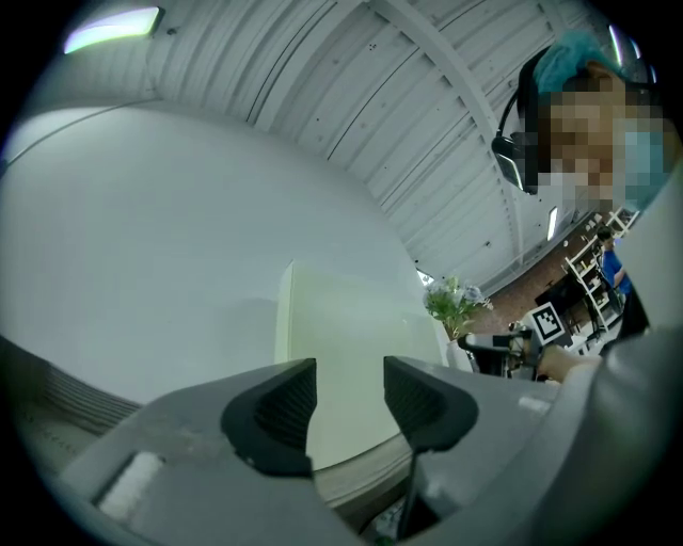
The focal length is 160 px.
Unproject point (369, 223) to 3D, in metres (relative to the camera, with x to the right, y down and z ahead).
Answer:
(0.114, -0.269, 0.778)

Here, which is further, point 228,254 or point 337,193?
point 337,193

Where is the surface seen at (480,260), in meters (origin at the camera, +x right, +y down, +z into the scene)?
(2.977, -0.360, 2.964)

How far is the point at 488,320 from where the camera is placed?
12.239 feet

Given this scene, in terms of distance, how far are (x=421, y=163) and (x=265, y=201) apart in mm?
1609

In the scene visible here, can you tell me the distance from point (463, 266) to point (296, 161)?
3597 millimetres

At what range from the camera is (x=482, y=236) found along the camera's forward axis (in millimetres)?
2322

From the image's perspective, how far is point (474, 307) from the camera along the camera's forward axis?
0.365 metres

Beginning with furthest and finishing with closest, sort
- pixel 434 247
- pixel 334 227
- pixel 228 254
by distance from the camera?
pixel 434 247, pixel 334 227, pixel 228 254

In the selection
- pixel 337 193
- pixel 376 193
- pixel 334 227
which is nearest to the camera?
pixel 334 227

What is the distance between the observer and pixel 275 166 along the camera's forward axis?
0.577 metres

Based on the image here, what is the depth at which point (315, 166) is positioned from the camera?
0.877 metres

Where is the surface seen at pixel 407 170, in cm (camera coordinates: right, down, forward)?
(59.5, -106.2, 136.5)

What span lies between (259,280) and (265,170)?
1.684 ft

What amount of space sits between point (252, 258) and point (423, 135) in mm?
1726

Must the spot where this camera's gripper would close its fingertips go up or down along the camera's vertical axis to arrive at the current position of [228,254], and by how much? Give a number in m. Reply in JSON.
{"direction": "up", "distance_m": 0.094}

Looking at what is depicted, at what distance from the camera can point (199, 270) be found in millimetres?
203

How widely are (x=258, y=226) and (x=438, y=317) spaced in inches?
21.21

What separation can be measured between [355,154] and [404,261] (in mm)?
1122

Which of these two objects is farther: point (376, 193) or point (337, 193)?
point (376, 193)

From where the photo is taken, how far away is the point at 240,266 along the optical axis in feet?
0.839

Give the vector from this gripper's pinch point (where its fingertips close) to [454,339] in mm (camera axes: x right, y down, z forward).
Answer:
(321, 141, 312)

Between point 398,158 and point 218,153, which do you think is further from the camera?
point 398,158

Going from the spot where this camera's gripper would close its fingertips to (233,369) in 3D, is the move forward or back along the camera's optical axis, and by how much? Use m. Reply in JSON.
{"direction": "forward", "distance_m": 0.054}

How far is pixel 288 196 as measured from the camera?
1.603 ft

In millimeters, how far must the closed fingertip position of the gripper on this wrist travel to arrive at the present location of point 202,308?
224

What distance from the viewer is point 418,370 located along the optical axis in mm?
70
